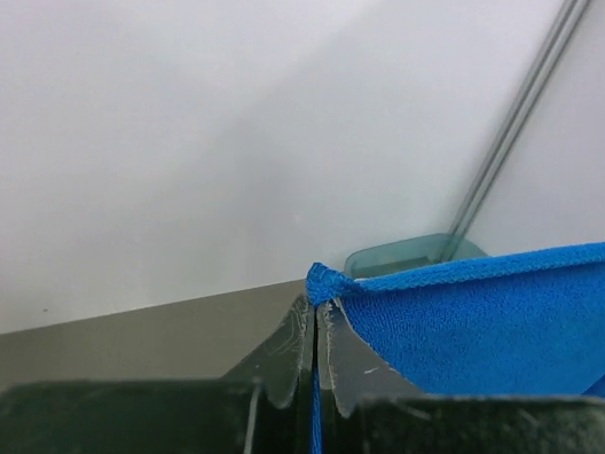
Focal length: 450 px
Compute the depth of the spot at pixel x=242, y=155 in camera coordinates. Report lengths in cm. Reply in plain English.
Its depth is about 69.9 centimetres.
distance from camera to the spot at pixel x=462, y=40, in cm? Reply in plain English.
Around 72.9 centimetres.
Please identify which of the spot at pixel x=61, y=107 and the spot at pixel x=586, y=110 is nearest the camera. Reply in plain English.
the spot at pixel x=61, y=107
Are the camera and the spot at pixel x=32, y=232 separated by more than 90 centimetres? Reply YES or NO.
NO
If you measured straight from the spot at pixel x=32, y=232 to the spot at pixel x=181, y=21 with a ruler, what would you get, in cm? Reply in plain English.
I'd say 35.9 centimetres.
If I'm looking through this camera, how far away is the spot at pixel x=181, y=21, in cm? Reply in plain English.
The depth is 54.5 centimetres.
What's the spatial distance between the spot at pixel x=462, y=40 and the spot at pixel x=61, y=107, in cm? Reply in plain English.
About 60.0 centimetres, straight-line.
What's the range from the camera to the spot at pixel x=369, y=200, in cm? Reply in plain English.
It's about 88.7 centimetres away.
